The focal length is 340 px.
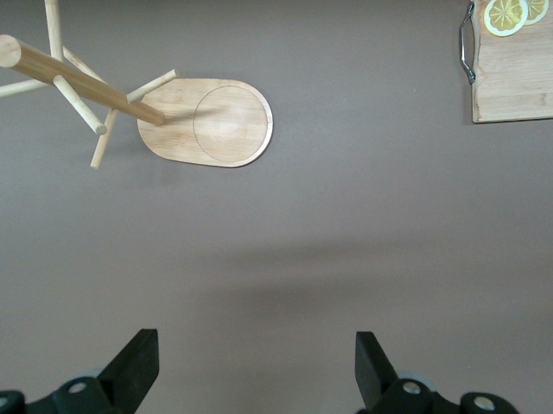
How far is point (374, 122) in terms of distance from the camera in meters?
0.525

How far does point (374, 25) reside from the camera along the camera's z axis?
0.512 meters

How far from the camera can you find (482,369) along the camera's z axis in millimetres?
554

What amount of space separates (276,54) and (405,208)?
12.54 inches

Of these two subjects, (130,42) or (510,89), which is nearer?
(510,89)

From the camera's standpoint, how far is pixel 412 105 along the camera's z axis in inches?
20.46

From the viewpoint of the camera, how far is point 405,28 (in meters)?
0.510

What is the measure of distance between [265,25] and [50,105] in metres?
0.377

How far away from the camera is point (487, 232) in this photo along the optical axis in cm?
53.2

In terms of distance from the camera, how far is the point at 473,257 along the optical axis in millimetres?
537

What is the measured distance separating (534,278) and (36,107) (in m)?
0.862

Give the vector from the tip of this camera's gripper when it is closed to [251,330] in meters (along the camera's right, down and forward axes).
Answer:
(-0.037, 0.142, 0.404)

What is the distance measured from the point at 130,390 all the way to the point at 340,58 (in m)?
0.522

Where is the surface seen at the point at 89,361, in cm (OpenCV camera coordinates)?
(-33.7, 26.9, 58.9)

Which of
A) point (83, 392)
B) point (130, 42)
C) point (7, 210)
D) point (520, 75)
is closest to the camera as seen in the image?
point (83, 392)

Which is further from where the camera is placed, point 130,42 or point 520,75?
point 130,42

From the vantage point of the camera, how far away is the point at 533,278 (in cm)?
53.5

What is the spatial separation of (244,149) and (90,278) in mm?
348

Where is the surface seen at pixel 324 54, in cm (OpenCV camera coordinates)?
(7.1, -24.4, 52.0)

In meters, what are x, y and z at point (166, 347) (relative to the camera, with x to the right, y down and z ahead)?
(-0.196, 0.238, 0.579)

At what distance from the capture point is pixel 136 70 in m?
0.537

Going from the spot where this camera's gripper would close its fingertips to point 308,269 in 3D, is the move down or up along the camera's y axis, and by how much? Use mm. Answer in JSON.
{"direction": "down", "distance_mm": 35}

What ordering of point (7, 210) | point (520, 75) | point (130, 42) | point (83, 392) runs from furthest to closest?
point (7, 210) > point (130, 42) > point (520, 75) > point (83, 392)

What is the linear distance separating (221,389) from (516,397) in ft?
1.632

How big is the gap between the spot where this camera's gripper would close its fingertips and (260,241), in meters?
0.390

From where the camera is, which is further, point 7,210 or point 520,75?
point 7,210

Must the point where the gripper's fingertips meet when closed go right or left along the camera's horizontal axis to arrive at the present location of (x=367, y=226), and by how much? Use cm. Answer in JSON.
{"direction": "right", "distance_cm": 15.3}
